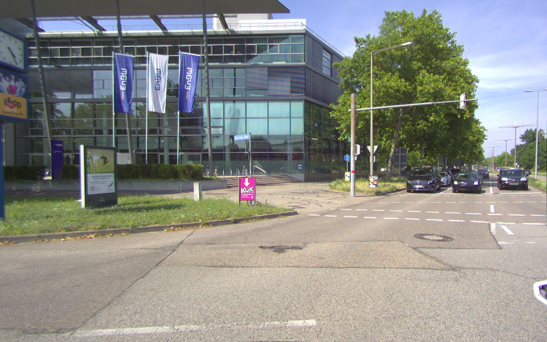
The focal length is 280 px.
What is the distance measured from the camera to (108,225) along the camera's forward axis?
770 cm

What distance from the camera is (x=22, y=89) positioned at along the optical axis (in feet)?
28.2

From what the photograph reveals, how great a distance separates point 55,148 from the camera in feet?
71.2

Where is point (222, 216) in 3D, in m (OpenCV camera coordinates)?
(-1.75, 1.39, 9.33)

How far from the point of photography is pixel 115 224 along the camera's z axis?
7797mm

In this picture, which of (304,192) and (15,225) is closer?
(15,225)

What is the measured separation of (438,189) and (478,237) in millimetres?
16499

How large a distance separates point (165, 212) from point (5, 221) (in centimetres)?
393

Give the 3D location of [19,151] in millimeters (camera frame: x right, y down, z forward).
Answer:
(-31464, -2518, 34512)

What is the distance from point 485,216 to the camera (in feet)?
31.6

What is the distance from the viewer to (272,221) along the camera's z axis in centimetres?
927

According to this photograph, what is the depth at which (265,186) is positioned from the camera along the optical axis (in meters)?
22.9

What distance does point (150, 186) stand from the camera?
65.0 feet

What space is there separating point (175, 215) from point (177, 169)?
12.5 m

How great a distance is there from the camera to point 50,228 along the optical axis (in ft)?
23.5

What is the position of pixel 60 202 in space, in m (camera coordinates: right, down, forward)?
(-9.20, 1.22, 12.00)

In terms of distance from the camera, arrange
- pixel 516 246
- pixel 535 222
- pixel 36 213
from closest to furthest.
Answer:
pixel 516 246
pixel 535 222
pixel 36 213

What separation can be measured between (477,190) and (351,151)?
1053 centimetres

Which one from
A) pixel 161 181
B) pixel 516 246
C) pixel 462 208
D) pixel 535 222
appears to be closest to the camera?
pixel 516 246

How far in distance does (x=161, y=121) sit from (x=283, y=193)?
2808 cm

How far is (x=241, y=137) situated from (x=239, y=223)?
3.72m

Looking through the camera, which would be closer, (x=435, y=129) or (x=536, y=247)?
(x=536, y=247)

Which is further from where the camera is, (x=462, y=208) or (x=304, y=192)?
(x=304, y=192)
